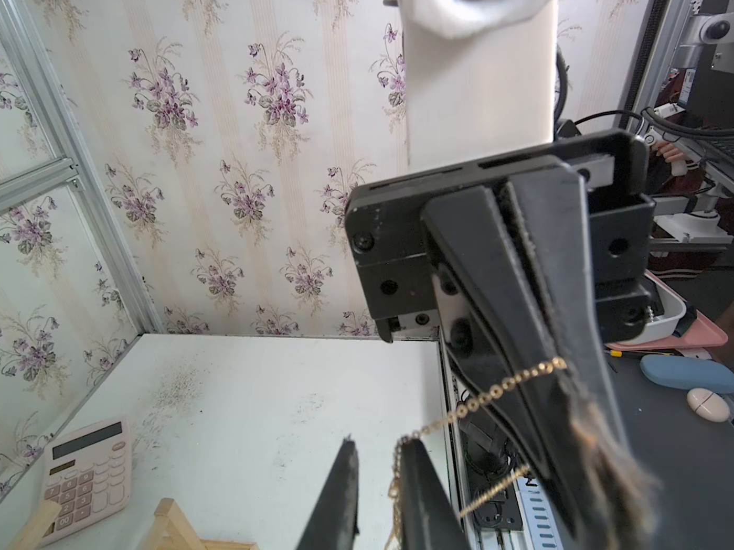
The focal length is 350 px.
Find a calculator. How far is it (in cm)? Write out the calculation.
Pixel: (86, 473)
Opposite edges: (42, 481), (130, 481)
Size in pixels = 130 - 42 = 88 px
True size: about 13.3 cm
Depth = focal length * true size / size in pixels = 350 * 13.3 / 88 = 52.9 cm
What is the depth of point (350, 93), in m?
0.632
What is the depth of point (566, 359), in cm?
7.1
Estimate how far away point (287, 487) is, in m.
0.559
